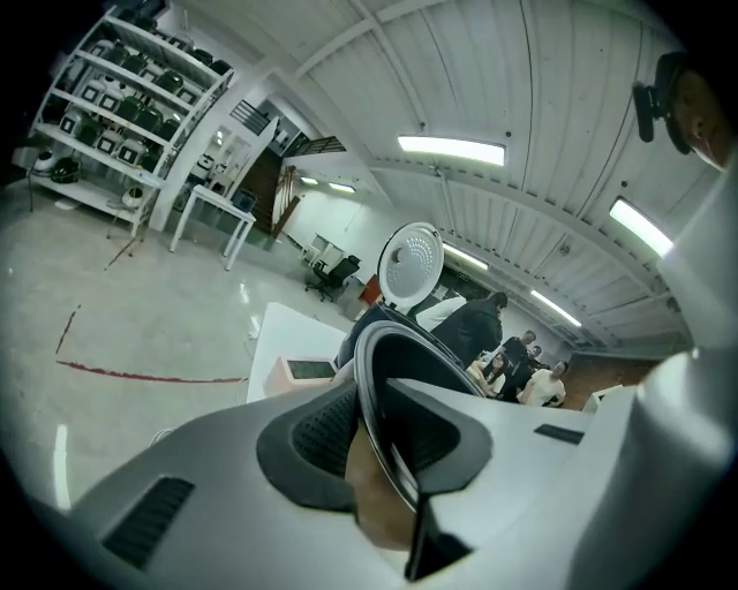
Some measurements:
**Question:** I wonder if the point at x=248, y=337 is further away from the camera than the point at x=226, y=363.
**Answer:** yes

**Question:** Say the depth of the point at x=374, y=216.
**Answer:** 13.4 feet

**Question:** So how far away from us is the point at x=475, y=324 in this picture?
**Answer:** 4.0 feet

